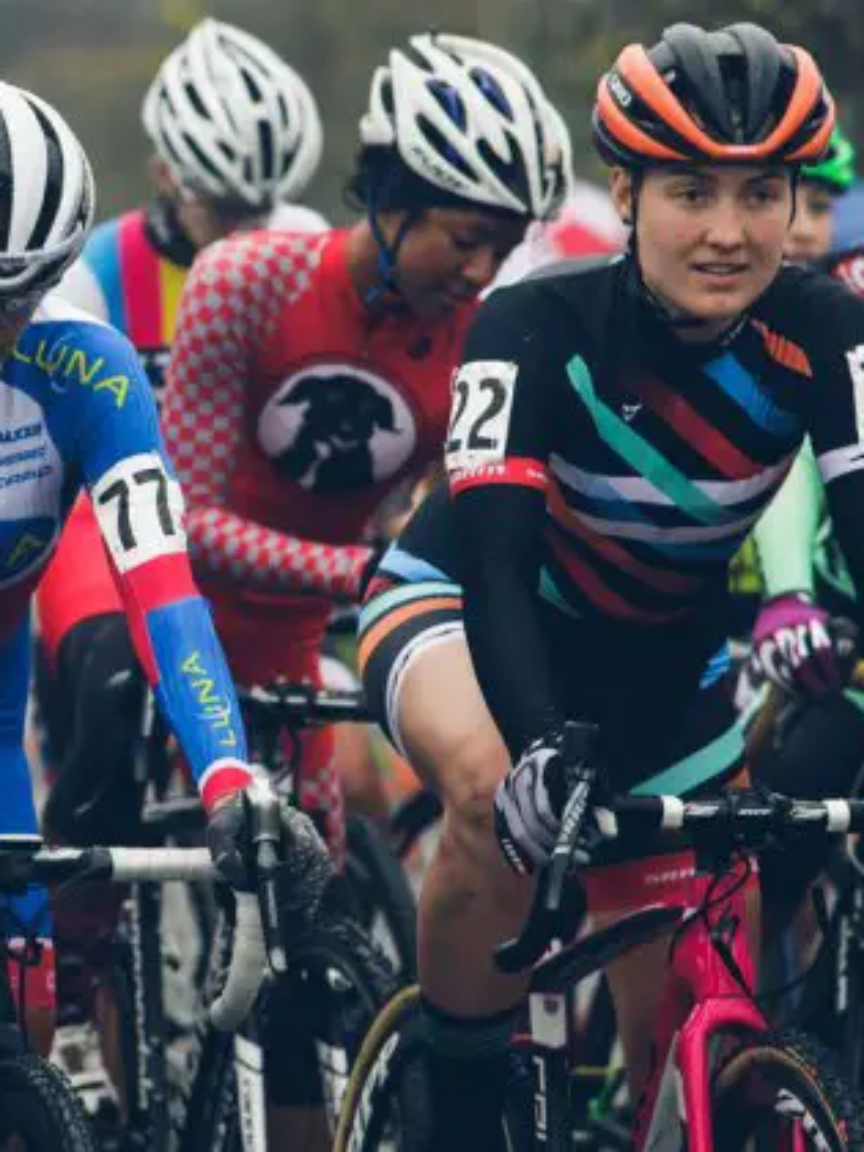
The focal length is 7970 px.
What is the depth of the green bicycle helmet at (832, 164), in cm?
2306.2
